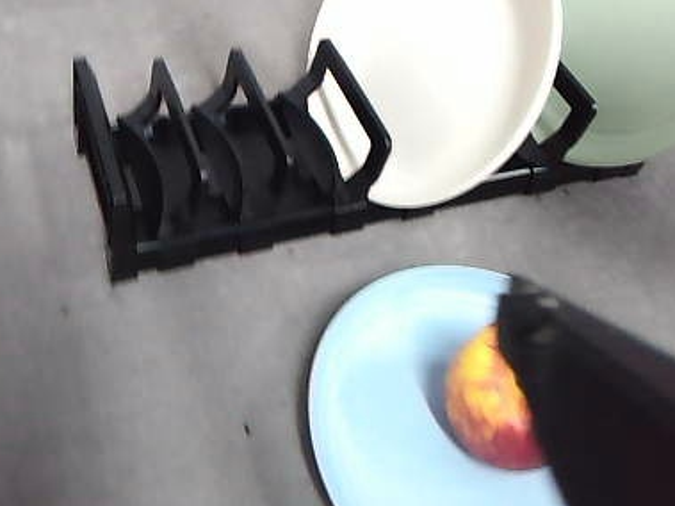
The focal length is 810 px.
(1) Tell me how far the end effector's fingertips are from the blue plate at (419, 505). Use m.
Solution: 0.336
(2) Estimate the gripper-frame move that brings the fingertips to the apple. Use m. Positive means right and up and forward.
Solution: (0.124, -0.197, 0.221)
